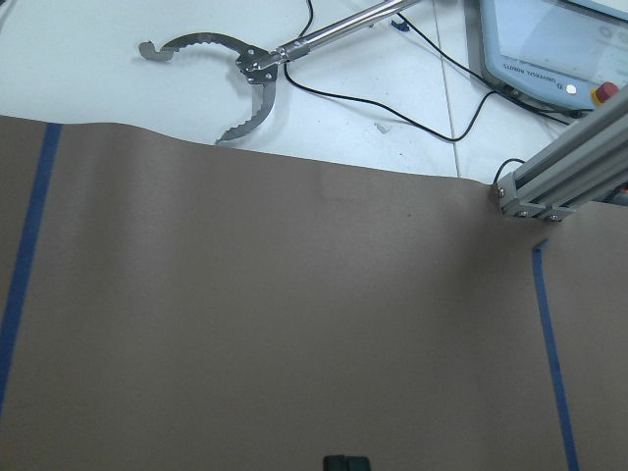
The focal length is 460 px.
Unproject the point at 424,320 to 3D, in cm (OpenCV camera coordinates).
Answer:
(8.6, 6.4, 35.6)

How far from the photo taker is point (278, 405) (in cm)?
30.5

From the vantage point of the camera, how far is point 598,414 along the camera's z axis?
369 mm

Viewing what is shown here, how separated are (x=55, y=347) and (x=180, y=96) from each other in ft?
0.998

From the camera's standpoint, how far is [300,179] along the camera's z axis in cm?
37.1

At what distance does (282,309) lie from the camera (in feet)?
1.078

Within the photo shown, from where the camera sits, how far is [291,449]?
29.7cm

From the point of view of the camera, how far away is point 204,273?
32.2 cm

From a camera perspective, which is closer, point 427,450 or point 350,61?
point 427,450

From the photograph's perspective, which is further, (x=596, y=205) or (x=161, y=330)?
(x=596, y=205)

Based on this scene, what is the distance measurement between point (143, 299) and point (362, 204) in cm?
18.4

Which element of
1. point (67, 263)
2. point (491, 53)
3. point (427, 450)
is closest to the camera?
point (67, 263)

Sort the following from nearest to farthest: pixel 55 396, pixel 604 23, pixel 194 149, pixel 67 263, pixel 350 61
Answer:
pixel 55 396 → pixel 67 263 → pixel 194 149 → pixel 350 61 → pixel 604 23

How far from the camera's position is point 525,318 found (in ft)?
1.256

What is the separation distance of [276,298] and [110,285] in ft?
0.367

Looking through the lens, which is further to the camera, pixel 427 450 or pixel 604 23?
pixel 604 23

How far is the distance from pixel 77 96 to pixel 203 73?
13.2 cm

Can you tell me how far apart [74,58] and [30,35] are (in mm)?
49

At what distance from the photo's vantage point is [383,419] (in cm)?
32.0

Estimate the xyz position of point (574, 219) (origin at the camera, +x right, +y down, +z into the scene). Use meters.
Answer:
(0.249, -0.018, 0.437)

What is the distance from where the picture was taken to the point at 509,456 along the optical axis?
33.6 centimetres

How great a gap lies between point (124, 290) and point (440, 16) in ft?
1.913

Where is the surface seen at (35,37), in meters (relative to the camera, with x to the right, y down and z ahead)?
(-0.289, -0.208, 0.471)
